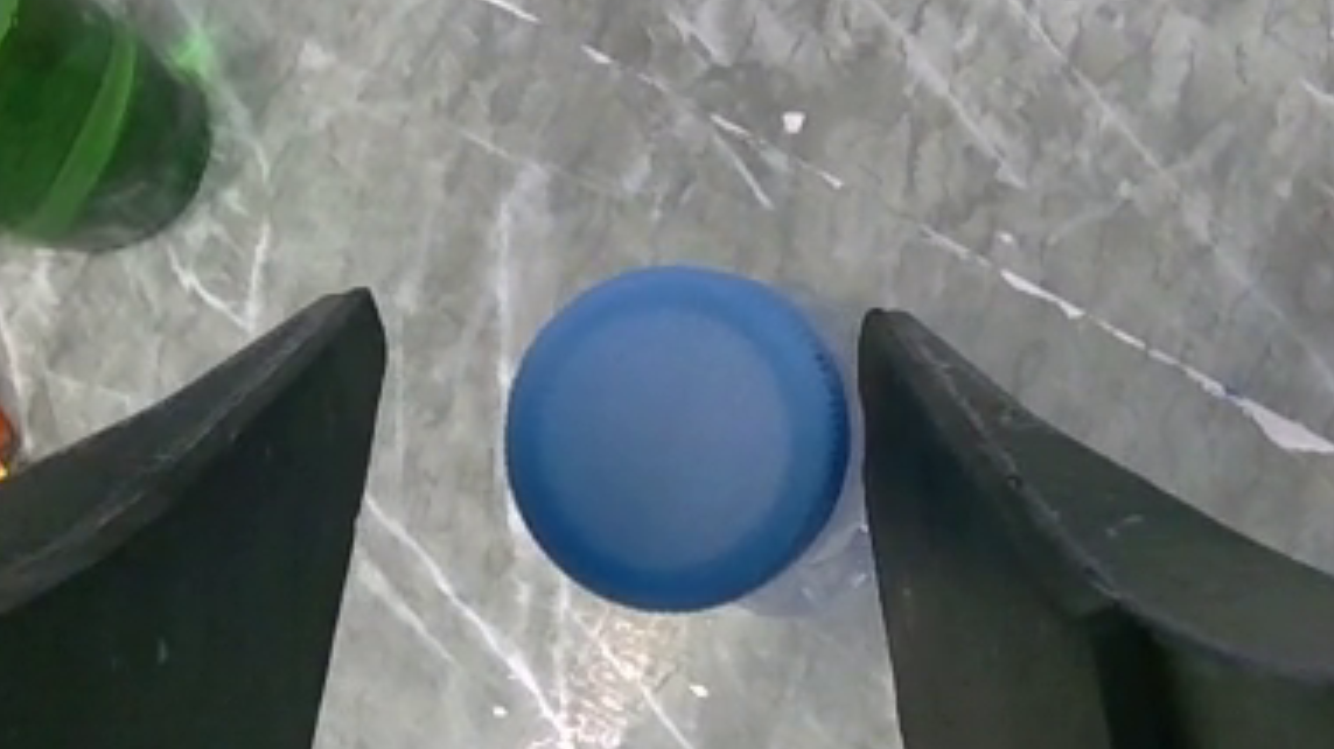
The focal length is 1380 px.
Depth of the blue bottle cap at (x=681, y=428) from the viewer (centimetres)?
14.9
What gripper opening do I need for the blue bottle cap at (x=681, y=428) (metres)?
0.038
